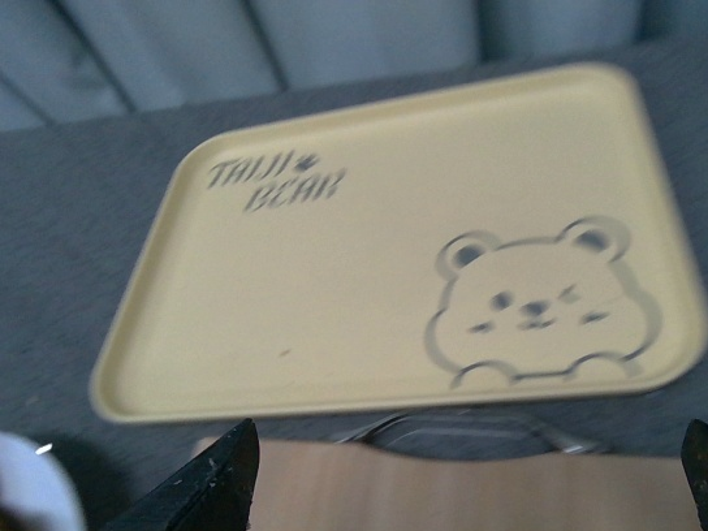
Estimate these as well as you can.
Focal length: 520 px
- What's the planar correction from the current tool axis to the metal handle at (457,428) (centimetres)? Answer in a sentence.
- Move the gripper 0.9 cm right and 8.1 cm down.
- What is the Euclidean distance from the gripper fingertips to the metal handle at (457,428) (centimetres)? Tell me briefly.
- Something like 12.3 cm.
